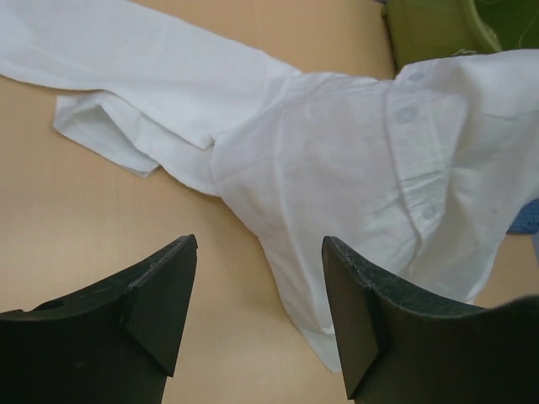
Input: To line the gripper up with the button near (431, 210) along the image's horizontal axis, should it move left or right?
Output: Right.
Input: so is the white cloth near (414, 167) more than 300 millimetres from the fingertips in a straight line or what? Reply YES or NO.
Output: NO.
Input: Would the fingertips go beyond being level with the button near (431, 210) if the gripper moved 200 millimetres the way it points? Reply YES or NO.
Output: YES.
